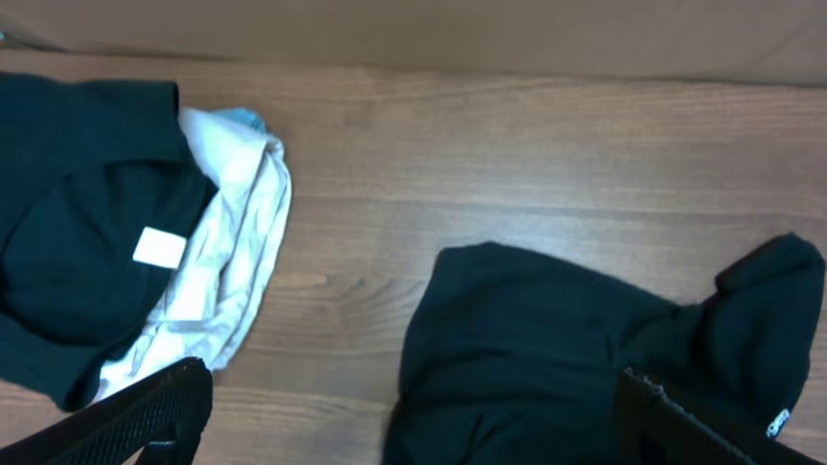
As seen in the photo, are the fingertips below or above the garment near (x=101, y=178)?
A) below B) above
A

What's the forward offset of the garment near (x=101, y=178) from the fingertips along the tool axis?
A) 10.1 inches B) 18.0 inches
A

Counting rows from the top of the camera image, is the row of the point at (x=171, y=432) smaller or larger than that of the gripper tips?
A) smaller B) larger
B

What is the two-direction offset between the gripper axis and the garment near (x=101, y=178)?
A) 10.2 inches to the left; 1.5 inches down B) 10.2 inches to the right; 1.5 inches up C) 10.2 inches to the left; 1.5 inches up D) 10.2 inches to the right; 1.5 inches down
A

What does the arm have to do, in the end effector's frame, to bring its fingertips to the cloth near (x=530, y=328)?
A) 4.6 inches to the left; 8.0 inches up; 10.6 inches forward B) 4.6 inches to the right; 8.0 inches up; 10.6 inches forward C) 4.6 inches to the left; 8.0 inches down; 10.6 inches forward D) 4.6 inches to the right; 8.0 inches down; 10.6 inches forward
D

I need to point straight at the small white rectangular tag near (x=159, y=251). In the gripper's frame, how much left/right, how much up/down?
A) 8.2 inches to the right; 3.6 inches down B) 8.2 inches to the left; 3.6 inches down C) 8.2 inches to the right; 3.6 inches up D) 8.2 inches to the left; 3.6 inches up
B

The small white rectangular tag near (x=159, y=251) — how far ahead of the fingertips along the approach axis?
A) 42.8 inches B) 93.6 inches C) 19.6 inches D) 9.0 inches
D

